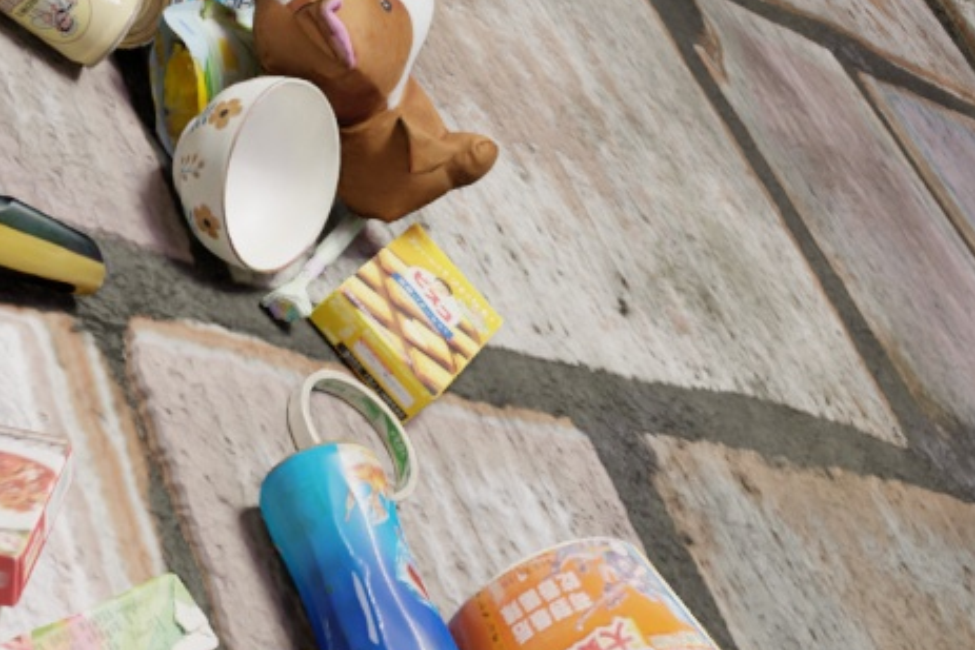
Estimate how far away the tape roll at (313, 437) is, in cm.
107.2
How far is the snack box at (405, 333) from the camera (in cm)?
118.5
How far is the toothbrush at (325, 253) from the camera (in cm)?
118.9
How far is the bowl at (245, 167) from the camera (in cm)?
111.4
